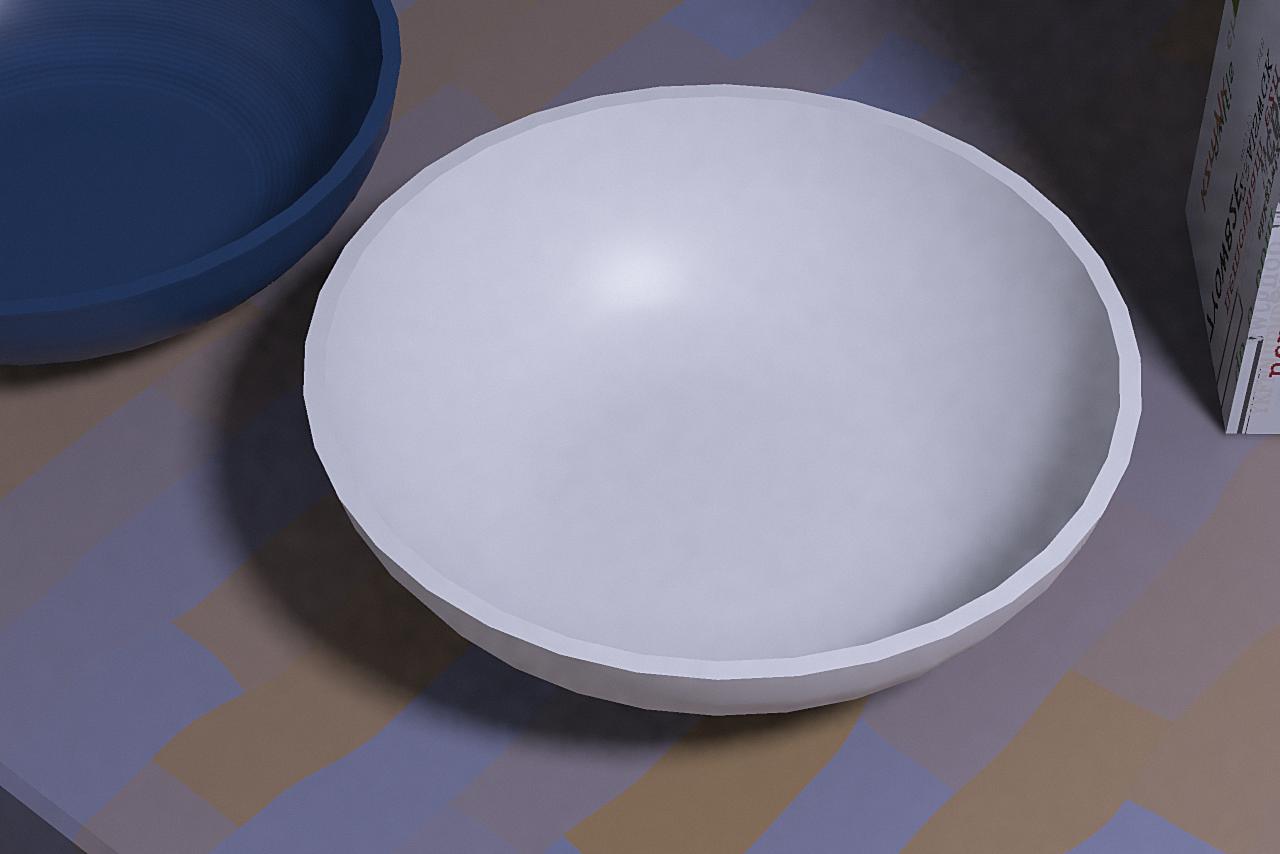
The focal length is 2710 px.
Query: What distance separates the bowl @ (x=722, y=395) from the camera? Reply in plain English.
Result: The distance from the camera to the bowl @ (x=722, y=395) comes out to 42.4 cm.
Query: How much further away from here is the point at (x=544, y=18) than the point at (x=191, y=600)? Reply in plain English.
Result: Behind the point at (x=191, y=600), at a greater camera distance, sits the point at (x=544, y=18), by 9.5 cm.
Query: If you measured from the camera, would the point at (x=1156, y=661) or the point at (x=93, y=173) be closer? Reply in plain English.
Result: Depth-wise, of the point at (x=1156, y=661) and the point at (x=93, y=173), the nearer is the point at (x=1156, y=661).
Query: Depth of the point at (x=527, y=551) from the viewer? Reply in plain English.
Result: The camera sees the point at (x=527, y=551) at a depth of 40.2 cm.
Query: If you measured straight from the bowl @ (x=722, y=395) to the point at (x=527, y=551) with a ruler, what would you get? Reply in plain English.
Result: Straight-line distance, the bowl @ (x=722, y=395) to the point at (x=527, y=551): 4.4 cm.
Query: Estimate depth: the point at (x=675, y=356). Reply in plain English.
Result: The scene depth at the point at (x=675, y=356) is 43.0 cm.
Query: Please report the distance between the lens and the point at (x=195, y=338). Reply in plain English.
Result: Measured from the camera, the point at (x=195, y=338) is 43.9 cm away.
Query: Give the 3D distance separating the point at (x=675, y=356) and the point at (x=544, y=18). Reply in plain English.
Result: A string stretched from the point at (x=675, y=356) to the point at (x=544, y=18) would measure 9.4 cm.
